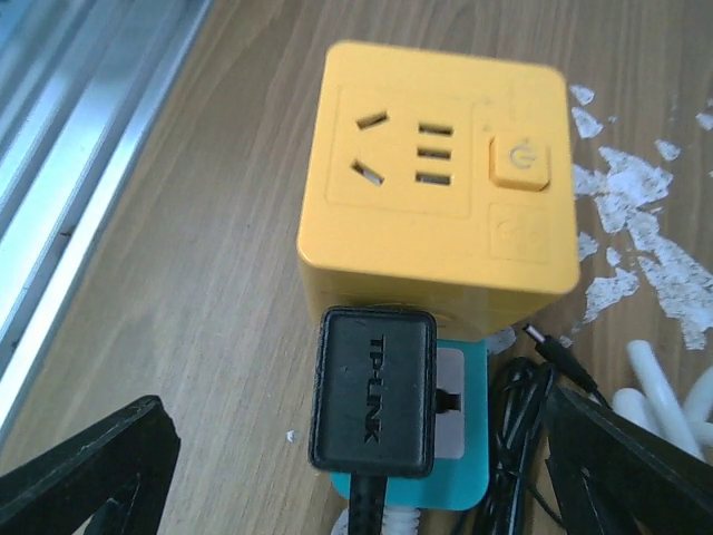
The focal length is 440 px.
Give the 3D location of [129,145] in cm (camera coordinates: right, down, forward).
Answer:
(-10.8, -5.8, 20.4)

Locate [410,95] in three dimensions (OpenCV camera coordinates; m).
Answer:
(0.012, -0.040, 0.100)

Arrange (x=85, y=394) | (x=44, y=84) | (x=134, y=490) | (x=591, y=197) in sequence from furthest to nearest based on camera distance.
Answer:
1. (x=44, y=84)
2. (x=591, y=197)
3. (x=85, y=394)
4. (x=134, y=490)

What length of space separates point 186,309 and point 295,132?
0.311 ft

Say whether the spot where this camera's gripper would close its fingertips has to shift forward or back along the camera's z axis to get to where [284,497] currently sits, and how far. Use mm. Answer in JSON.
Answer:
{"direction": "forward", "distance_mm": 61}

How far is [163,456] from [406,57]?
10.4cm

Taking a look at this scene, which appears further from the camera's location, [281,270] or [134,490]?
[281,270]

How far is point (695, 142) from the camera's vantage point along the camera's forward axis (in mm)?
201

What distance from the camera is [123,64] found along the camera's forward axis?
22.0 cm

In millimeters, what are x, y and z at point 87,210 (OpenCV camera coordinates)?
(-122, -27, 194)

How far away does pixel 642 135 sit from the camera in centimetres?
20.3

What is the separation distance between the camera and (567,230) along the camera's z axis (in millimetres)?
92

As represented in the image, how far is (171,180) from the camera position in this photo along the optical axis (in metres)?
0.198

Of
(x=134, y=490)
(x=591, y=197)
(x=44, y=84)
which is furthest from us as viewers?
(x=44, y=84)

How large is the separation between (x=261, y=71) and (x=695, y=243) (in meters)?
0.215

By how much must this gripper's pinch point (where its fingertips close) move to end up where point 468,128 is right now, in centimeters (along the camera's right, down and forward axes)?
(2.4, -6.5, 0.3)

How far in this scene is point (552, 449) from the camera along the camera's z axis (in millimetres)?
91

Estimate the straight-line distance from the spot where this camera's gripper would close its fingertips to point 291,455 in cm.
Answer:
7.8

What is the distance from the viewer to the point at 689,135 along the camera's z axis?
202 mm

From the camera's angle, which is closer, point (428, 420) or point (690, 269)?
point (428, 420)

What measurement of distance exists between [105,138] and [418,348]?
0.625 ft

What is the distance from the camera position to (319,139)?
94mm

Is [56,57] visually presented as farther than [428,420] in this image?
Yes

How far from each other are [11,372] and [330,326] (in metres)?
0.154

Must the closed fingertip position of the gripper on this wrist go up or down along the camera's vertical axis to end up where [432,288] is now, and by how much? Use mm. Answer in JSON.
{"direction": "up", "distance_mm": 29}

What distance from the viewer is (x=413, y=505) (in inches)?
5.05

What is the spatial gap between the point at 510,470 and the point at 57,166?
229mm
